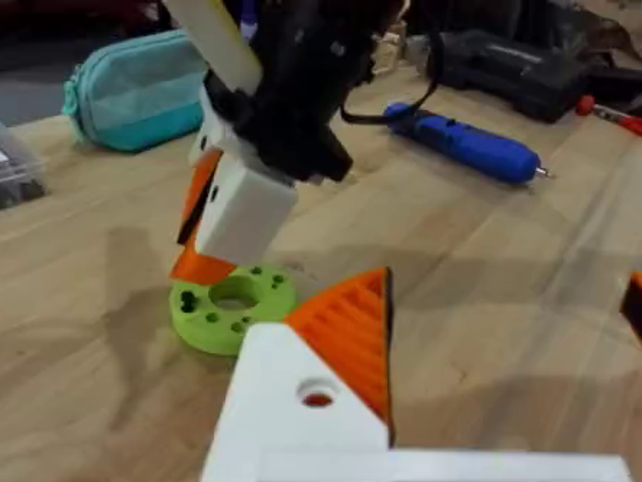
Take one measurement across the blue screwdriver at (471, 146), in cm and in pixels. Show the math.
Real size ~ 4.5 cm
Endpoints: (464, 163), (479, 129)
Size in pixels = sqrt((479 - 464)**2 + (163 - 129)**2) = 37 px
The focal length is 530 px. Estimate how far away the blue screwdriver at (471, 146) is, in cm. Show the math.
Depth = focal length * real size / size in pixels = 530 * 4.5 / 37 = 64.5 cm
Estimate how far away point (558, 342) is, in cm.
42.4
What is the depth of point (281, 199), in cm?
28.1
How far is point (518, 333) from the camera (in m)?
0.424
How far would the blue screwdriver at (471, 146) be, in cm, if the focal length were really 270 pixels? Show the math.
Depth = focal length * real size / size in pixels = 270 * 4.5 / 37 = 32.8 cm
